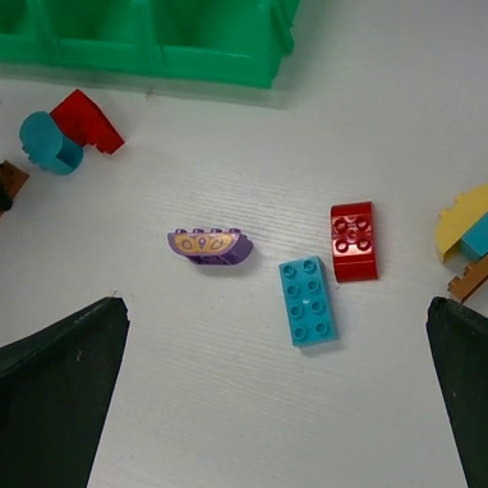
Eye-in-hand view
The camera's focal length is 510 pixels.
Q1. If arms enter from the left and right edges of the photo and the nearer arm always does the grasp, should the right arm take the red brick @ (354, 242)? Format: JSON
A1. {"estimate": "yes"}

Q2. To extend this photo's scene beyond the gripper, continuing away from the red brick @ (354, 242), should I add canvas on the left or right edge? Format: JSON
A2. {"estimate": "left"}

